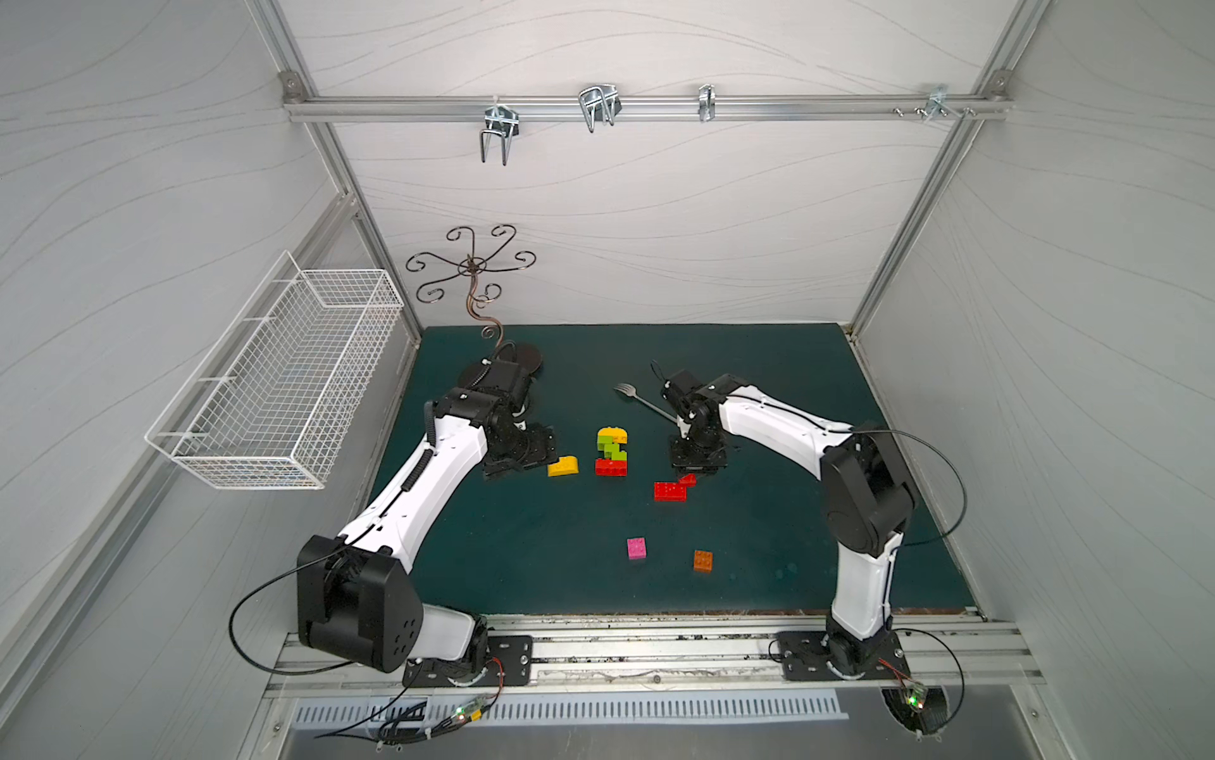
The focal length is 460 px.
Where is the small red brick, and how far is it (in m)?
(605, 467), 0.959 m
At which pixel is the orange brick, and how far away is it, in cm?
(703, 559), 84.1 cm
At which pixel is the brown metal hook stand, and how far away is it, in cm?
(526, 360), 113.9 cm
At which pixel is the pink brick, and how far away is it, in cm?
(637, 548), 85.7 cm
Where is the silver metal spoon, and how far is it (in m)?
(623, 387), 1.107 m
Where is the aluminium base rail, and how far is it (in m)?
(951, 652), 0.687 m
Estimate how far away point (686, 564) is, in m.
0.85
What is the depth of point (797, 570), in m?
0.85
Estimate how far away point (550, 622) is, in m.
0.82
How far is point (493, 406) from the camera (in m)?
0.58
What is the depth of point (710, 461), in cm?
82.6
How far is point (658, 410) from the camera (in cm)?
107.3
